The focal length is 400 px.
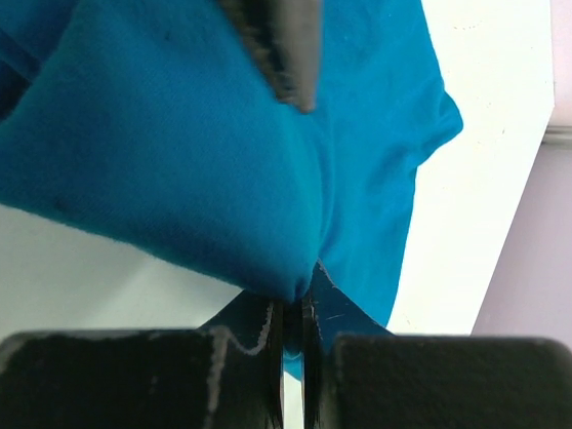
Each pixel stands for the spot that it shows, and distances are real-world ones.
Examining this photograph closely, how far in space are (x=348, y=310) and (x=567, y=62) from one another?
74.9cm

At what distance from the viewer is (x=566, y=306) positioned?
57.4cm

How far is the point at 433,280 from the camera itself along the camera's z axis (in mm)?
432

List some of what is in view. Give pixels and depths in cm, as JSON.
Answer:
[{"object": "blue t-shirt", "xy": [169, 150], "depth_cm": 10.4}]

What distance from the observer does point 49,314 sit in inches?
6.09

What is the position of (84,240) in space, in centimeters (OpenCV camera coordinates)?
(-8.0, 1.0, 15.9)

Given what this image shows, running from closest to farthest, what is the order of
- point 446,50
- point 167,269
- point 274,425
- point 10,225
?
1. point 274,425
2. point 10,225
3. point 167,269
4. point 446,50

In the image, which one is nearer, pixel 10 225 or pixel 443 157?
pixel 10 225

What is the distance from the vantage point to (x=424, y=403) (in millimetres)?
30

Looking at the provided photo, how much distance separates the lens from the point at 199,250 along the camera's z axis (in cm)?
10.8

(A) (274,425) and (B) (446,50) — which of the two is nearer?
(A) (274,425)

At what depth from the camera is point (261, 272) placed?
0.363 ft

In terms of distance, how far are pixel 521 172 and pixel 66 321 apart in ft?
2.164

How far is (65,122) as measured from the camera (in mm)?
96

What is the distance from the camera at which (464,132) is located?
16.50 inches

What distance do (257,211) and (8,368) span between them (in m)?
0.084

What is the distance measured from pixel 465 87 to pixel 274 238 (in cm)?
36.8

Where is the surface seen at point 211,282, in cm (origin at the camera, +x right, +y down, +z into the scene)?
(-3.8, 3.5, 20.5)
